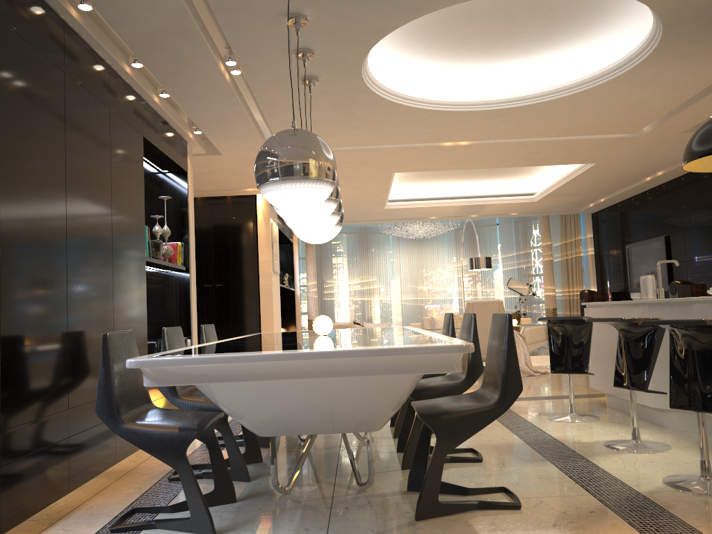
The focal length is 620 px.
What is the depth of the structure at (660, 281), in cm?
498.9
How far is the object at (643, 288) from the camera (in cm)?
521.2
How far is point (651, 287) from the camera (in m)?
5.07
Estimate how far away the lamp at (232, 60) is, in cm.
440.3
